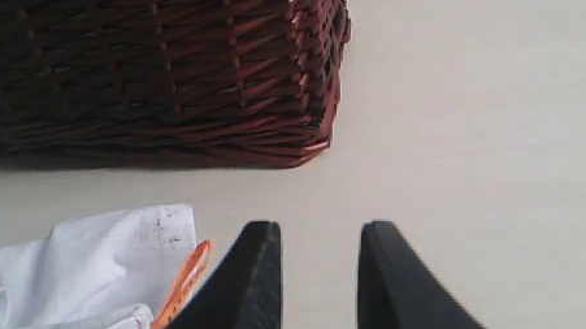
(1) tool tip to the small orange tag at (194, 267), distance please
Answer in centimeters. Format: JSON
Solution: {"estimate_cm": 23.7}
